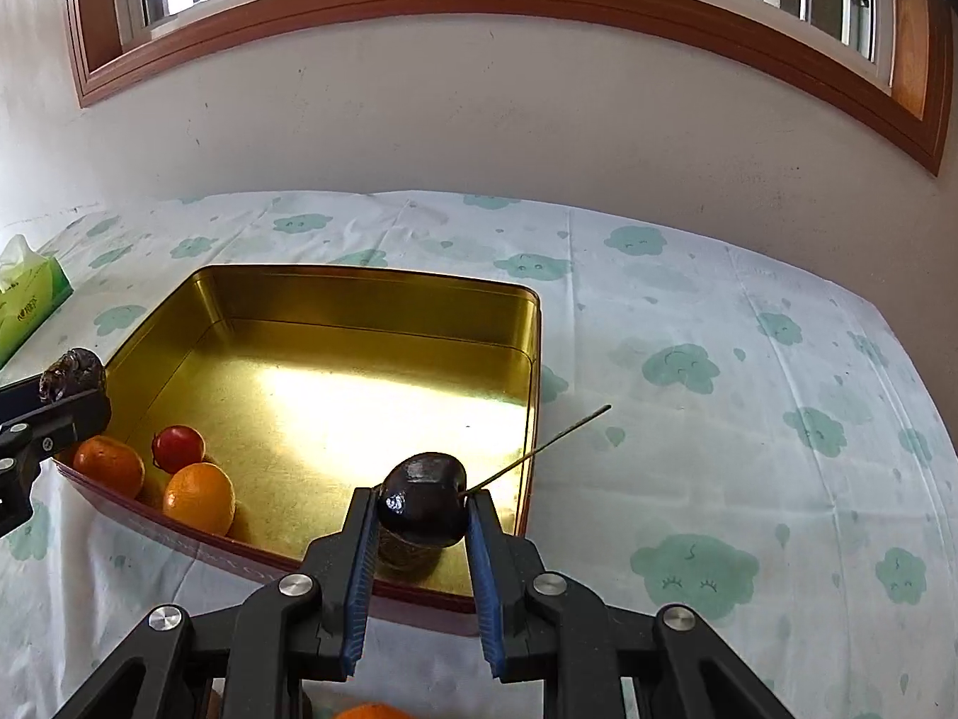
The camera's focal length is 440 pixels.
Question: Ranking the objects by how close they appear to the image's bottom edge, closest first, does the dark wrinkled fruit @ (78,372) rank above the dark cherry @ (420,506)? Format: JSON
Answer: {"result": "no"}

Question: In the camera image, the dark cherry @ (420,506) is present on which side of the smoother orange @ (102,458): right or left? Format: JSON
Answer: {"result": "right"}

Question: To get the smoother orange @ (102,458) more centred, should the arm rotate the camera a bit left? Format: JSON
Answer: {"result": "yes"}

Question: If you tore the picture into two strips with a vertical tear separating the dark cherry @ (420,506) from the dark wrinkled fruit @ (78,372), which strip would the dark cherry @ (420,506) be on, the left or right strip? Format: JSON
Answer: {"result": "right"}

Question: Which of the dark cherry @ (420,506) or the smoother orange @ (102,458) would a ball rolled straight from the camera at constant speed hit first, if aimed at each in turn? Format: JSON
Answer: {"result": "the dark cherry"}

